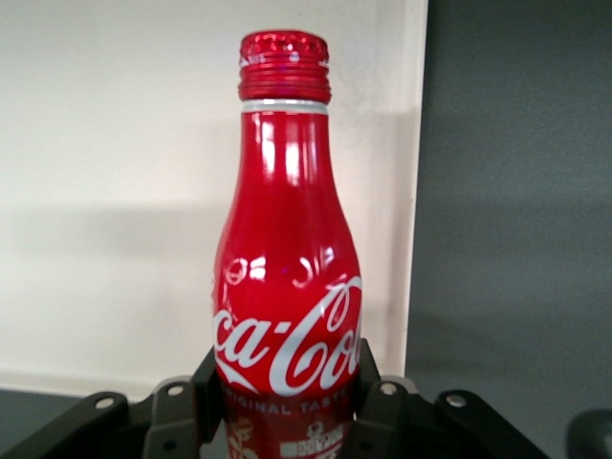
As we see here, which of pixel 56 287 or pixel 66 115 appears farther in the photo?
pixel 56 287

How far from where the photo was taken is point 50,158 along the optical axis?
0.24 metres

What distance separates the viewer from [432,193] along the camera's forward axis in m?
0.21

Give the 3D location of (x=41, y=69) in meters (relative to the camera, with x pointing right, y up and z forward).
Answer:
(-0.167, 0.100, 0.227)

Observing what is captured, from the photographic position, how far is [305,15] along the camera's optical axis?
8.02 inches

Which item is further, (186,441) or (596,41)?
(596,41)

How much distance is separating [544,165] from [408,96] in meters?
0.09

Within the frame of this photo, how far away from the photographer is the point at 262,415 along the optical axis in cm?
10.6

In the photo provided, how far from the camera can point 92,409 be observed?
97 mm

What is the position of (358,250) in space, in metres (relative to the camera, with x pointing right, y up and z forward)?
(0.029, -0.012, 0.221)

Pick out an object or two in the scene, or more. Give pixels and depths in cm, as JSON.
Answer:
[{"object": "tray", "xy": [115, 191], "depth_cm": 23.4}, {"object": "bottle", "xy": [286, 249], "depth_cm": 9.8}]

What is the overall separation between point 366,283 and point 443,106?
4.35 inches

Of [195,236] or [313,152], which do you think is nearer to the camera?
[313,152]

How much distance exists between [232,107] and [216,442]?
0.723ft

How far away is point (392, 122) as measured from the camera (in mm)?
207

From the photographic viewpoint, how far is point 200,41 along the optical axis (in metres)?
0.21

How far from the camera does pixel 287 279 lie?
0.317 ft

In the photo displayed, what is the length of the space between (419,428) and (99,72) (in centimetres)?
25.1
